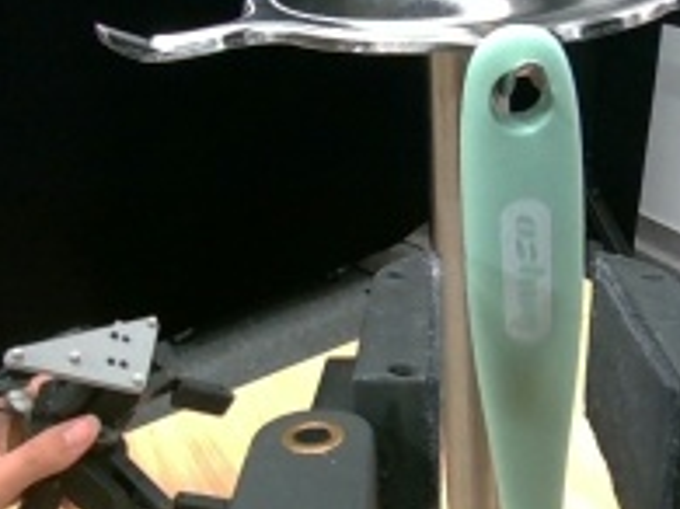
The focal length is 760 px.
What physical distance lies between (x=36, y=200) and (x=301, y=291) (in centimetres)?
66.9

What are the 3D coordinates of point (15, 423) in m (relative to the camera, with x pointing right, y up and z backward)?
(-0.184, -0.098, -0.467)

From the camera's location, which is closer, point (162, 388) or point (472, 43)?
point (472, 43)

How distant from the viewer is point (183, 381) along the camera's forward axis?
0.539m

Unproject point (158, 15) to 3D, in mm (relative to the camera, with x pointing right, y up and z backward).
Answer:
(-302, 407, -1357)

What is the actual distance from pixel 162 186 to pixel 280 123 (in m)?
0.259

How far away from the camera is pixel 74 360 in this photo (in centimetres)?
44.7

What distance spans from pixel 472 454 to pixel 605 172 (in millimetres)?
1444

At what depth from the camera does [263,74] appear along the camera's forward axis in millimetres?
1488

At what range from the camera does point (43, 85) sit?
4.340 feet

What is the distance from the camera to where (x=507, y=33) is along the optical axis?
114mm

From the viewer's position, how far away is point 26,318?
1481 mm

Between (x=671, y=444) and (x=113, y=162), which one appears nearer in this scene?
(x=671, y=444)

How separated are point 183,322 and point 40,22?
636 mm

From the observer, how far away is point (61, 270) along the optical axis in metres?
1.472

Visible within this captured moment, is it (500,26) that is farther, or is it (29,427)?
(29,427)

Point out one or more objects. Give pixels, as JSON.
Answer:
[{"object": "handle", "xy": [517, 357]}]

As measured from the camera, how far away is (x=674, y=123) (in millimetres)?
1732
